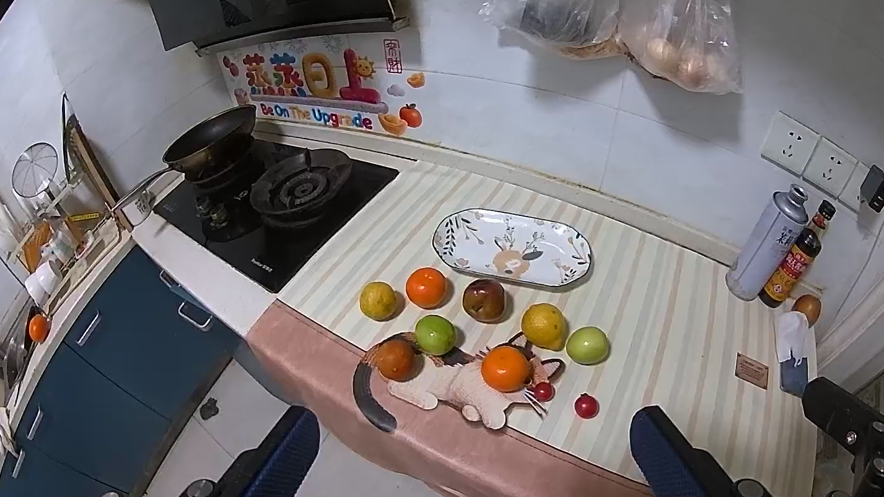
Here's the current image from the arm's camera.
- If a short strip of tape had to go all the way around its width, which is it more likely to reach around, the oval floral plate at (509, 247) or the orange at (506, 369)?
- The orange
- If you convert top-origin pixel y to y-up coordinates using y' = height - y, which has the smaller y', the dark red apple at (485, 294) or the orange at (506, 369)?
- The orange
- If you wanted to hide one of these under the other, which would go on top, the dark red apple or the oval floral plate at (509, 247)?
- The oval floral plate
